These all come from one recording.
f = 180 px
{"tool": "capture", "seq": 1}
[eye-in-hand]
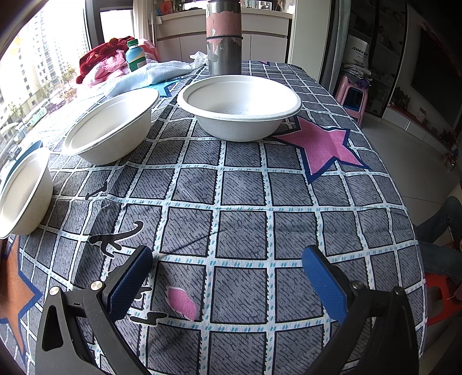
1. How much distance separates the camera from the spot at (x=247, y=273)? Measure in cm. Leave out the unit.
10.4
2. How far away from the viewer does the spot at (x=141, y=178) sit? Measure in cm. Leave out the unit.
14.9
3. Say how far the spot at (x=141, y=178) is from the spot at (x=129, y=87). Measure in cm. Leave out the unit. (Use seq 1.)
32.4
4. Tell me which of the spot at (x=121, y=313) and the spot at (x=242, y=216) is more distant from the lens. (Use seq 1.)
spot at (x=242, y=216)
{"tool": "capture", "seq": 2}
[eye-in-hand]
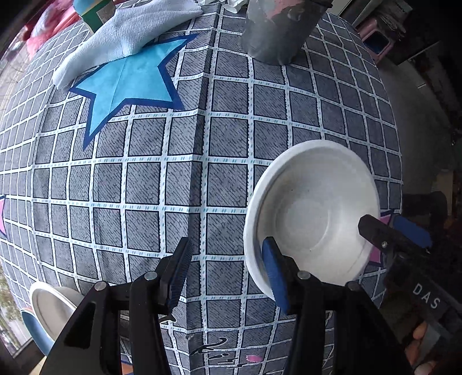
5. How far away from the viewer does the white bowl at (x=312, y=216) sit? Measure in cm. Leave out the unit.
14.6
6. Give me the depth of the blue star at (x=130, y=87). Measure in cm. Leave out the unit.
13.6
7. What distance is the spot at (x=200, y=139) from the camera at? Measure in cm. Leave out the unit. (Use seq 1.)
18.1
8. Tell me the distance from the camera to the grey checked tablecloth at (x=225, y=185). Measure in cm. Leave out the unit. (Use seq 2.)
15.1
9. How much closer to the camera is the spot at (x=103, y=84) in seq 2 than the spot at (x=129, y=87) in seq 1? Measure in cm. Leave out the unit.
18.1
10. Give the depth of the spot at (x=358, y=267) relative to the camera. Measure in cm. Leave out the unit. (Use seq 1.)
9.8
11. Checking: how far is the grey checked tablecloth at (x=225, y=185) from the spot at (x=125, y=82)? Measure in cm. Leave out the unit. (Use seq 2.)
15.3
